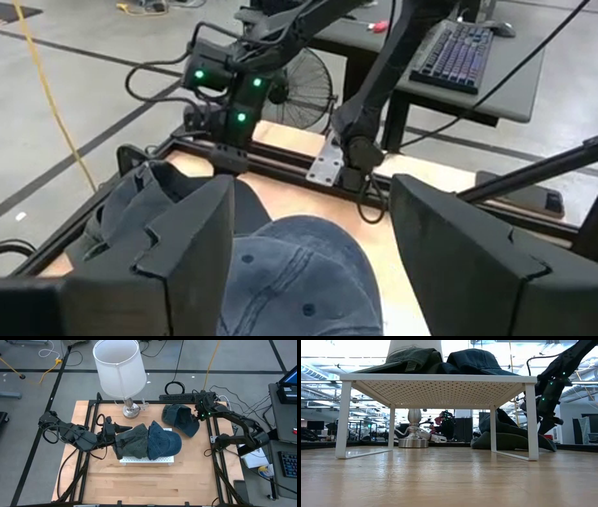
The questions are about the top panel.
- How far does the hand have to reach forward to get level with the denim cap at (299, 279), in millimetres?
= 161
